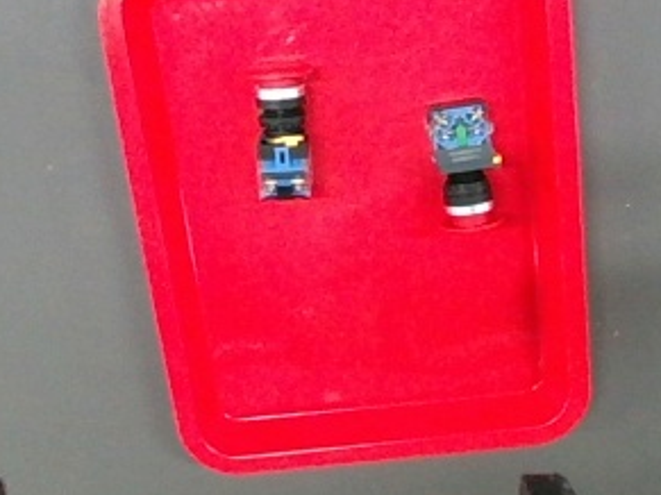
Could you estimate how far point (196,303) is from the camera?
57.3 centimetres

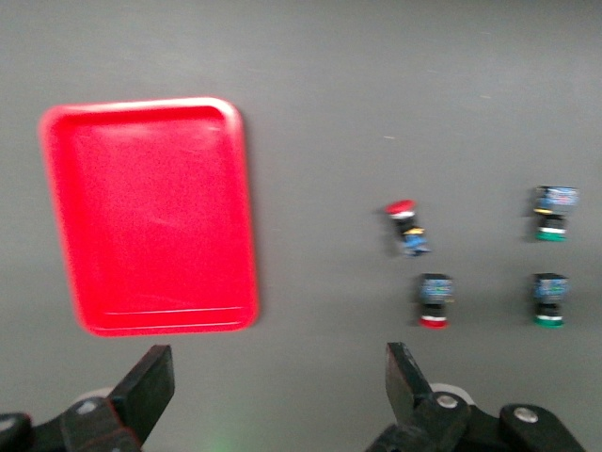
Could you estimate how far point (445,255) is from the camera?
54.9 centimetres

